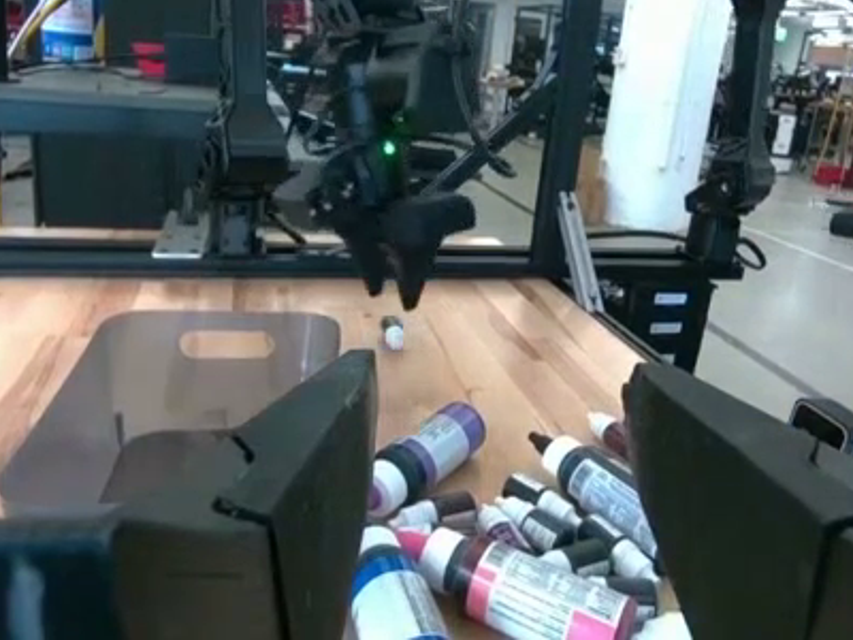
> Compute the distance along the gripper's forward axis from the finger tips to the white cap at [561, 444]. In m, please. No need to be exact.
Approximately 0.26 m.
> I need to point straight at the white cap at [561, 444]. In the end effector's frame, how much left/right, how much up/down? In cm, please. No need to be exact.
You'd move 6 cm right and 19 cm down.
